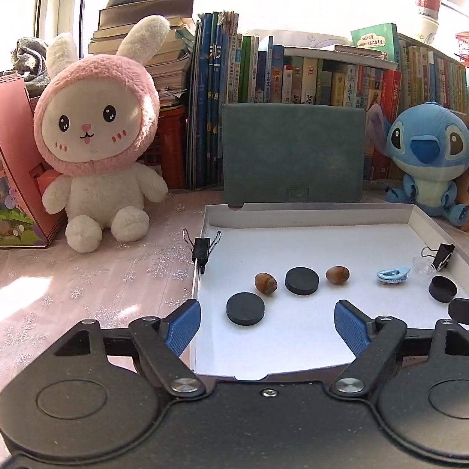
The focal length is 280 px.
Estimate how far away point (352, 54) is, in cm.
38.5
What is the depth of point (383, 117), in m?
0.42
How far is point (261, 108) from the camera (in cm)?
36.3
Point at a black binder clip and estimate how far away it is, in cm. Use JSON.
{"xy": [201, 247], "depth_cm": 26.3}
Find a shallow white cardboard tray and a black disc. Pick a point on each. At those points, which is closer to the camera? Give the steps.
Shallow white cardboard tray: at (263, 237), depth ≈ 34.0 cm
Black disc: at (244, 308), depth ≈ 23.5 cm
Depths: 23.5 < 34.0
Closer: black disc
